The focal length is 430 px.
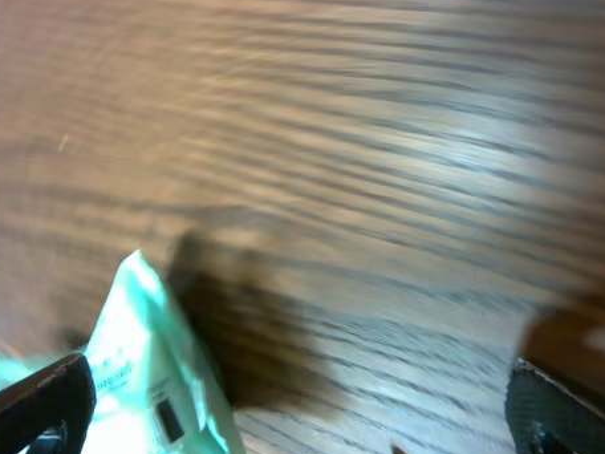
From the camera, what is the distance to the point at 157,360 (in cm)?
11.7

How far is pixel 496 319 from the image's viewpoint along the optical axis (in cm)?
10.2

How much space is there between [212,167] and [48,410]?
0.08 m

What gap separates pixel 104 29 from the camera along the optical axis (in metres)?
0.14

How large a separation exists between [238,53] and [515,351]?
10.5 cm

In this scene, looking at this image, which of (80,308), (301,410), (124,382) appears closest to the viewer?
(124,382)

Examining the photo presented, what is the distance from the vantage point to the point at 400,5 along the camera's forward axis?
0.314 feet

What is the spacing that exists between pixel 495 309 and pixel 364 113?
5.6 cm

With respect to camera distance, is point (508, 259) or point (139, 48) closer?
point (508, 259)

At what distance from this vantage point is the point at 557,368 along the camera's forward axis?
0.10 meters

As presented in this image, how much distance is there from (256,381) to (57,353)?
0.390 feet

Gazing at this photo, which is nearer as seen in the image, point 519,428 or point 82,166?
point 519,428

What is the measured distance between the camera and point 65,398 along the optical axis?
8.5 centimetres

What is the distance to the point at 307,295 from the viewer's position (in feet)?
0.42

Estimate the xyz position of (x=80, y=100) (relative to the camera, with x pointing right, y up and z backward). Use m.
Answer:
(-0.081, 0.046, -0.155)

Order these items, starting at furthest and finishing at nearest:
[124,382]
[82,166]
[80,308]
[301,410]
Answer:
[80,308], [82,166], [301,410], [124,382]

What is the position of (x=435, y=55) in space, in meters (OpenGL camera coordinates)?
(0.030, 0.038, -0.095)

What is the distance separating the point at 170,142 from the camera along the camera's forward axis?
0.14 metres

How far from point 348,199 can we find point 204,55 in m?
0.06

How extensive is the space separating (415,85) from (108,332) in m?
0.10

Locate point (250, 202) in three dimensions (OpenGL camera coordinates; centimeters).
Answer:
(-1.6, 0.7, -12.9)

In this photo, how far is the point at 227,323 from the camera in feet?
0.48

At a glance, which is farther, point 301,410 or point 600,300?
point 301,410
